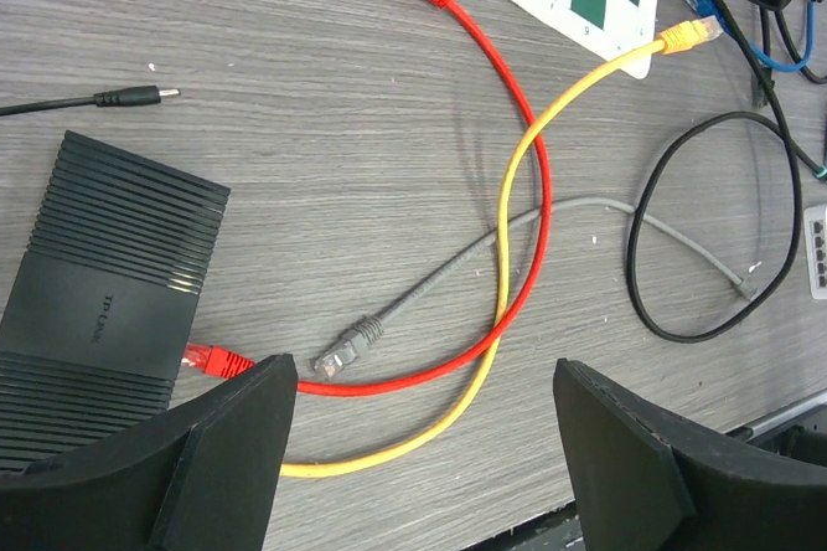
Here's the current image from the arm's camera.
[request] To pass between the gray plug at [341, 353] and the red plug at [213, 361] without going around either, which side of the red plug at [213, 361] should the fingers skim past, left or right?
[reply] right
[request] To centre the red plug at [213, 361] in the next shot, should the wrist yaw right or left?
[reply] left
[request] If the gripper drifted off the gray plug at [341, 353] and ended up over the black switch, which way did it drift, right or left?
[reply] left
